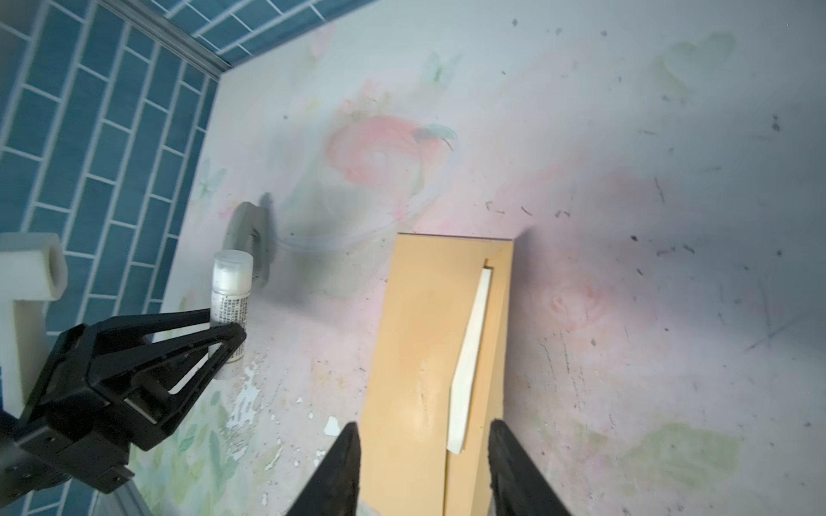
side shift to align with the white strip at pixel (470, 357):
4.0 cm to the right
the white strip at pixel (470, 357) depth estimate:
22.3 cm
